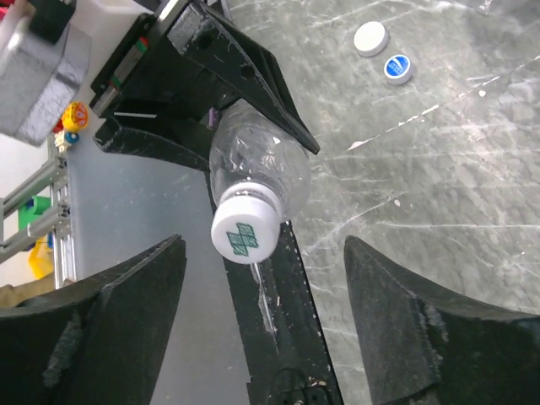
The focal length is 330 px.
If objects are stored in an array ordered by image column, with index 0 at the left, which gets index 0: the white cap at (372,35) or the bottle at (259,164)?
the bottle
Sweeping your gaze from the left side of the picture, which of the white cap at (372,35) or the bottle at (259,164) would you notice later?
the white cap
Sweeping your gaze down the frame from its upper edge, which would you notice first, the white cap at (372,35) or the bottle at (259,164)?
the white cap
